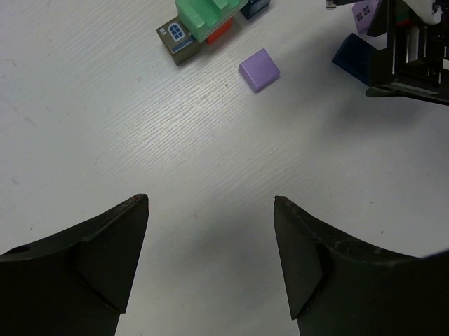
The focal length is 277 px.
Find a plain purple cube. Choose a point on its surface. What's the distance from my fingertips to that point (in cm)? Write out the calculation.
Where the fingertips would meet: at (209, 201), depth ≈ 14.9 cm
Plain purple cube: at (259, 68), depth ≈ 27.0 cm
Forward = object depth - fingertip depth = 27.0 - 14.9 = 12.1 cm
Right of the fingertips ≈ 4.5 cm
Down from the fingertips ≈ -11.7 cm
Straight-line distance = sqrt(forward^2 + right^2 + down^2) = sqrt(12.1^2 + 4.5^2 + (-11.7)^2) = 17.4 cm
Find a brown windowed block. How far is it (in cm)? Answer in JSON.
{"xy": [177, 38], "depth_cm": 25.2}
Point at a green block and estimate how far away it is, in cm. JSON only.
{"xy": [204, 14], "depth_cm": 22.9}
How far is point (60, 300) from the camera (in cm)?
7.0
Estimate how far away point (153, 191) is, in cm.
28.7
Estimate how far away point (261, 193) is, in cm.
28.9
